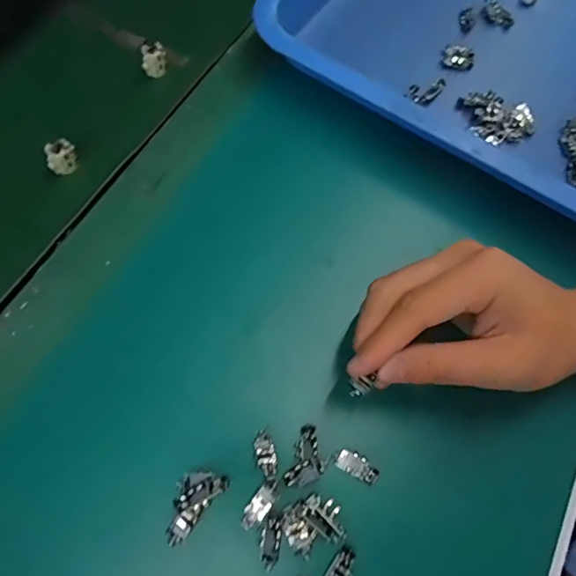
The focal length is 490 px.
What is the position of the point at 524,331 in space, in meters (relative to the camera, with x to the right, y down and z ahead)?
(0.117, 0.022, 0.244)

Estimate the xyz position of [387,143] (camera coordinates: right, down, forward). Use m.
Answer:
(0.075, -0.110, 0.373)

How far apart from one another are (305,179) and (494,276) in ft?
0.629

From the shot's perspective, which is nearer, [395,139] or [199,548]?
[199,548]

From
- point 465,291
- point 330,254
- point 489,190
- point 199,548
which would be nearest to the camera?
point 465,291

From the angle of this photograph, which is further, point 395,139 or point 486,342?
point 395,139

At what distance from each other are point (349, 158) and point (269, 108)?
74mm

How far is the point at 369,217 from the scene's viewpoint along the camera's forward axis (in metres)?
0.393

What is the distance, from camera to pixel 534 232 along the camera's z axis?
0.354m

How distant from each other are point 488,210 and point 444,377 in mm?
165

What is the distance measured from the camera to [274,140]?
38.9 cm

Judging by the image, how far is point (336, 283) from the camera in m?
0.398

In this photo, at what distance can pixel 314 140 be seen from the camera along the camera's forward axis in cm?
38.5

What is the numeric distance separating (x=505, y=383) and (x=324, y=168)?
0.703 feet

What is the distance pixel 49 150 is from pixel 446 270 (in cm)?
26.5

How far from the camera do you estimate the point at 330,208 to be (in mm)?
395

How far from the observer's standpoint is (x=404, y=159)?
0.372 m

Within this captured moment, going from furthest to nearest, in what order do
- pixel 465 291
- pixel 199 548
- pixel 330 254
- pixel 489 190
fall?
pixel 330 254
pixel 489 190
pixel 199 548
pixel 465 291

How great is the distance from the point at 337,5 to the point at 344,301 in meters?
0.282

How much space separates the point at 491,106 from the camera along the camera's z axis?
37.3 cm

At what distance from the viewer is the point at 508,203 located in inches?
13.91

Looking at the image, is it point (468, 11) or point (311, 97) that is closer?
point (311, 97)

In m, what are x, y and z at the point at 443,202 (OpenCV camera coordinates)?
(0.118, -0.065, 0.373)
